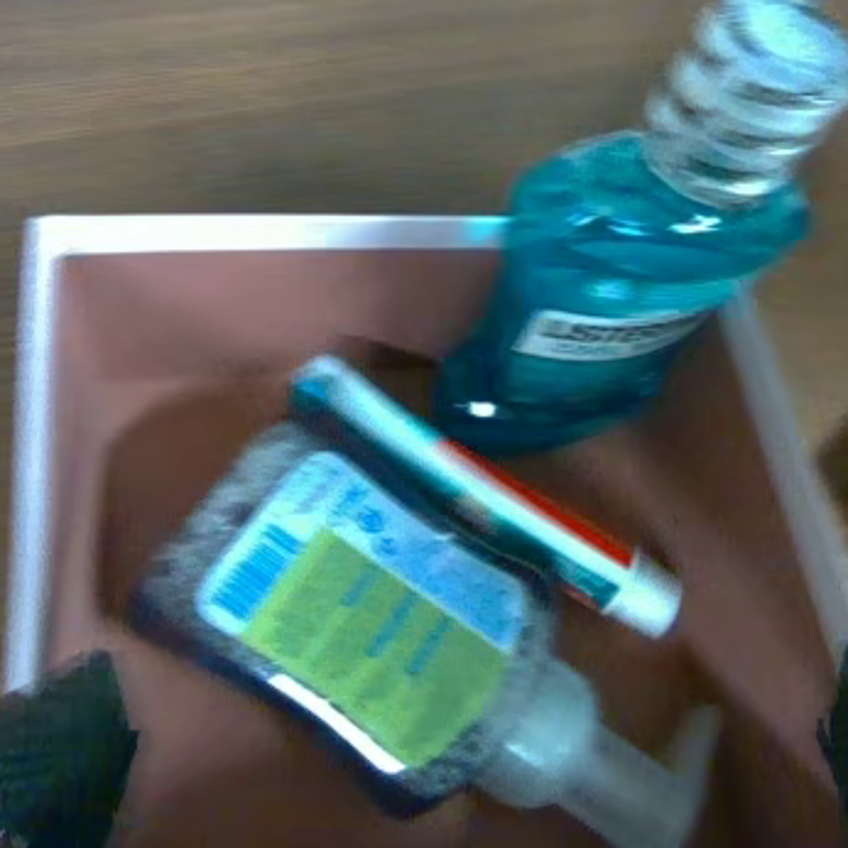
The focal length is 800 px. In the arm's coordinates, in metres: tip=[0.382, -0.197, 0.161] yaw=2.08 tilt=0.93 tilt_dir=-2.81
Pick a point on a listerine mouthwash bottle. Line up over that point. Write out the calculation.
Listerine mouthwash bottle: pixel (660, 212)
Spot straight below the gripper: (370, 748)
Gap right in the picture ≈ 0.050 m
Gap up in the picture ≈ 0.110 m
Picture right, in the arm's axes = (cos(yaw), sin(yaw)) = (cos(2.08), sin(2.08)) = (-0.487, 0.873)
Picture up, in the arm's axes = (-sin(yaw), cos(yaw)) = (-0.873, -0.487)
Move = gap right * picture right + gap up * picture up = 0.050 * (-0.487, 0.873) + 0.110 * (-0.873, -0.487) = (-0.120, -0.010) m
New position = tip + move = (0.382, -0.197) + (-0.120, -0.010) = (0.262, -0.207) m
Length of the move = sqrt((-0.120)^2 + (-0.010)^2) = 0.120 m
Lined up before moving (within 0.02 m)? 0.120 >= 0.02, so no
